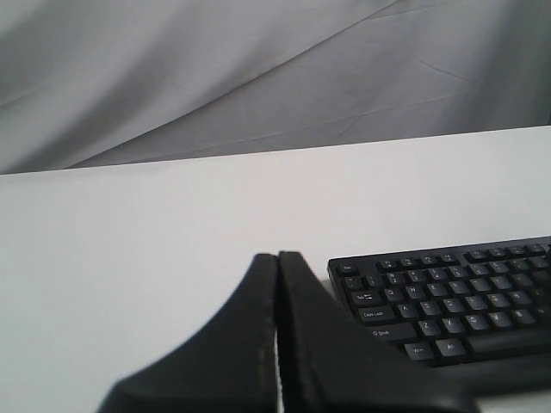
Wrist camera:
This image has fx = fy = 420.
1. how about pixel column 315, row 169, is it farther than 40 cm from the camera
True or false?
True.
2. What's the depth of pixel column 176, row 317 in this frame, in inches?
About 14.6 in.
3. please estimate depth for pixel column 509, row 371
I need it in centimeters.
About 30.2 cm.
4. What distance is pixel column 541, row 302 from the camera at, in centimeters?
About 34.7 cm.
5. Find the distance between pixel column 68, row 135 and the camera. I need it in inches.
About 35.4 in.
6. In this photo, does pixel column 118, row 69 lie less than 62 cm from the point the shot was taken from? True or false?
False.
